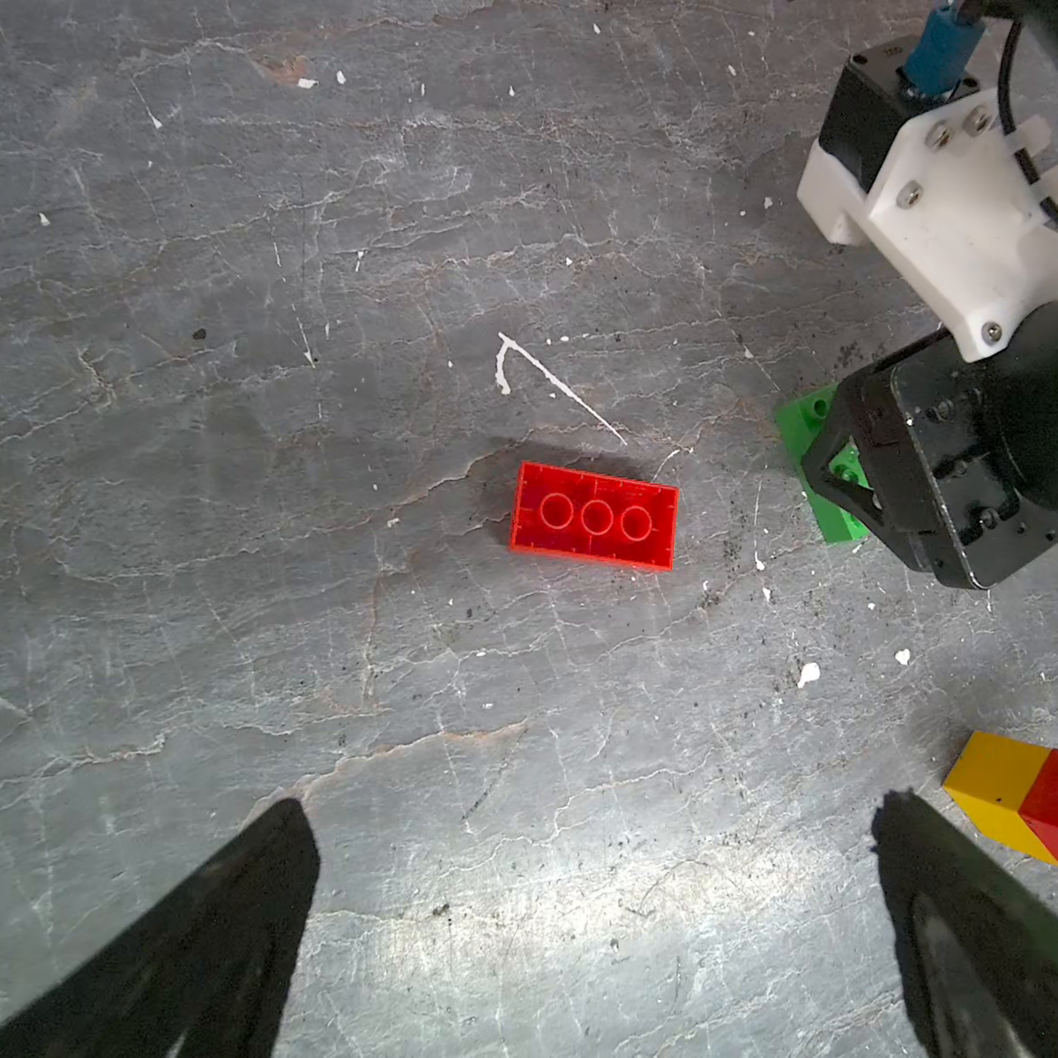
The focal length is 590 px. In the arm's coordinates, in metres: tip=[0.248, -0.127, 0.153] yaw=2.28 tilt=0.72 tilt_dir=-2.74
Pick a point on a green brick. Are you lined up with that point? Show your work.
Green brick: at (803, 413)
Going straight down, the gripper lands at: (505, 723)
Offset right in the picture ≈ 0.130 m
Offset up in the picture ≈ 0.123 m
Picture right, in the arm's axes = (cos(yaw), sin(yaw)) = (cos(2.28), sin(2.28)) = (-0.651, 0.759)
Picture up, in the arm's axes = (-sin(yaw), cos(yaw)) = (-0.759, -0.651)
Move = offset right · picture right + offset up · picture up = 0.130 · (-0.651, 0.759) + 0.123 · (-0.759, -0.651) = (-0.178, 0.019) m
Target = tip + move = (0.248, -0.127) + (-0.178, 0.019) = (0.070, -0.108) m
Length of the move = √((-0.178)² + 0.019²) = 0.179 m
Lined up (within 0.02 m)? 0.179 ≥ 0.02, so no
